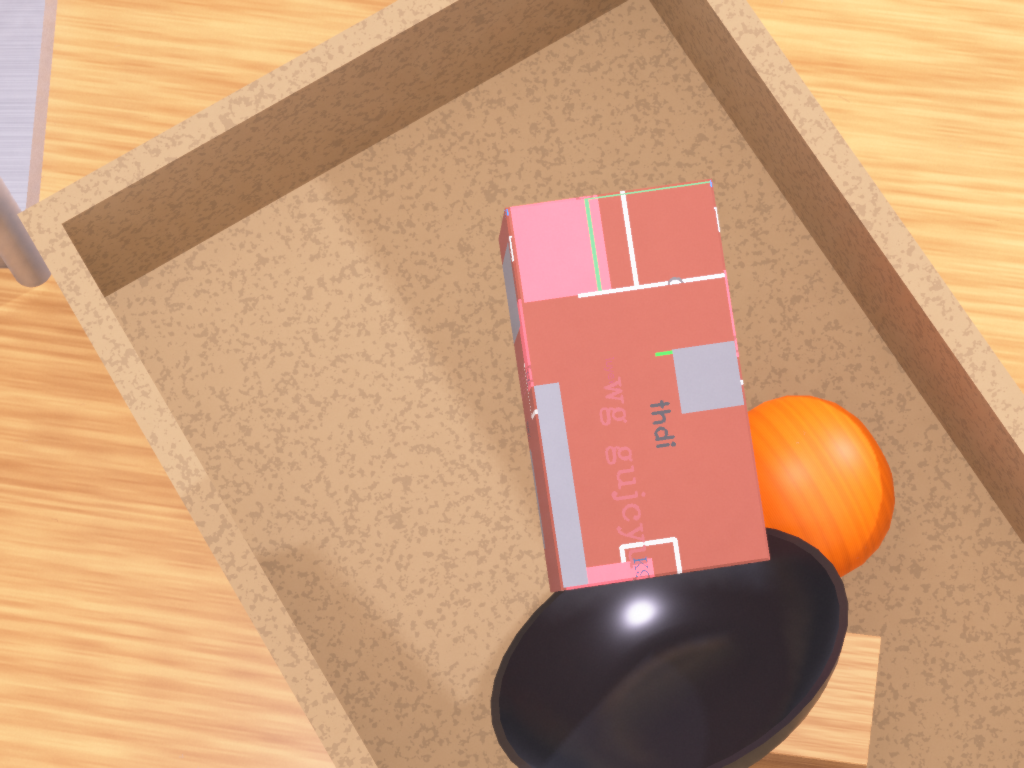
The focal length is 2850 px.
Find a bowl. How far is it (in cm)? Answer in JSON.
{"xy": [673, 666], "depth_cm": 96.4}
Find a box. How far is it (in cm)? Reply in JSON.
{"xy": [631, 385], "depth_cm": 89.6}
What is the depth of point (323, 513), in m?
1.04
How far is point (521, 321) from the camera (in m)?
0.90
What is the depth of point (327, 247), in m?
1.07
